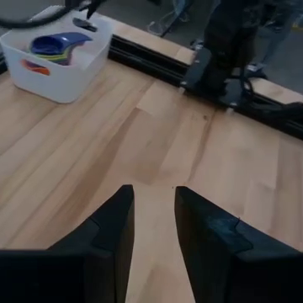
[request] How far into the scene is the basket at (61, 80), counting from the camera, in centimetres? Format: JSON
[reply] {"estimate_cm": 43.6}
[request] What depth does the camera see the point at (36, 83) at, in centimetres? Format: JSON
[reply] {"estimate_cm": 45.6}
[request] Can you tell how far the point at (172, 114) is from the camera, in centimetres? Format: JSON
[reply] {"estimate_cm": 52.6}
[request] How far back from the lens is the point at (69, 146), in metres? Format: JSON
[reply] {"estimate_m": 0.415}
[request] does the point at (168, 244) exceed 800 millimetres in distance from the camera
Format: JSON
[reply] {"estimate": false}
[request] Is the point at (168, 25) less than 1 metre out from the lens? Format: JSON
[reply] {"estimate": false}
